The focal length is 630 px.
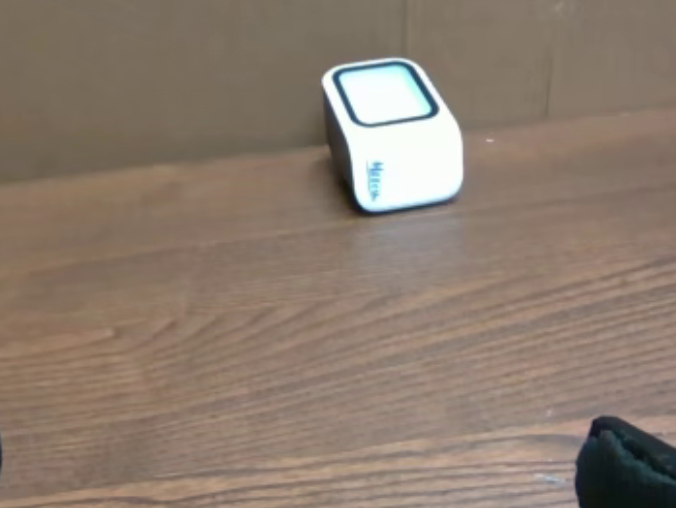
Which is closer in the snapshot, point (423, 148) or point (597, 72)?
point (423, 148)

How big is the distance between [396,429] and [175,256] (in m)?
0.224

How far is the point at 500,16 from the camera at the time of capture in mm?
595

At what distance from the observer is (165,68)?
58.0 cm

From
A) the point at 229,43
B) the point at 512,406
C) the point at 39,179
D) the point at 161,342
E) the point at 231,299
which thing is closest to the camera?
the point at 512,406

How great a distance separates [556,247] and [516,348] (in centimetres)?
11.5

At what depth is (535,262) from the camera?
43.9 cm

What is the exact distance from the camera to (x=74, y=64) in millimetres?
567

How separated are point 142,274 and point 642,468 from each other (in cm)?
40.4

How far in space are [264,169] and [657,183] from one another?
332mm

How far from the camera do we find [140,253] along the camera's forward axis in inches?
18.61

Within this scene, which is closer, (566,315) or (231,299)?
(566,315)

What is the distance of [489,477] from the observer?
298 mm

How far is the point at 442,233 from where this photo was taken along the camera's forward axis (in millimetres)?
476

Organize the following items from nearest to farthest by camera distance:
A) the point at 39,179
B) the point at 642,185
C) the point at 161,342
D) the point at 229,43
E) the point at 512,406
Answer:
1. the point at 512,406
2. the point at 161,342
3. the point at 642,185
4. the point at 229,43
5. the point at 39,179

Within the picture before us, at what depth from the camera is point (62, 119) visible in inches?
23.33

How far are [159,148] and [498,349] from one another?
1.325 feet

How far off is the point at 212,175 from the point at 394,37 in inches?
8.48

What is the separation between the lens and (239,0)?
554 mm

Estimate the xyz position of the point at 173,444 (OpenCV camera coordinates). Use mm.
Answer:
(-84, 96, 316)

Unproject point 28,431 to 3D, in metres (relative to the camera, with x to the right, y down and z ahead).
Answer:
(-0.165, 0.095, 0.325)

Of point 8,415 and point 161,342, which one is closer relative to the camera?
point 8,415

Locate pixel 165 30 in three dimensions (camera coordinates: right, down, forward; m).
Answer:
(-0.160, -0.207, 0.560)
